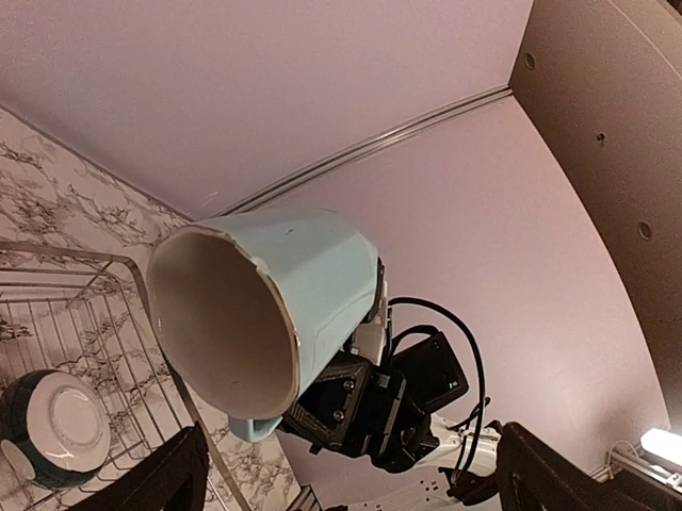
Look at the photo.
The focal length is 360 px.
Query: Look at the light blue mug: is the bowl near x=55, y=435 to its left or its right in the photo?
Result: Left
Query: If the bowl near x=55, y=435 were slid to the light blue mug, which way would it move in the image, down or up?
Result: Up
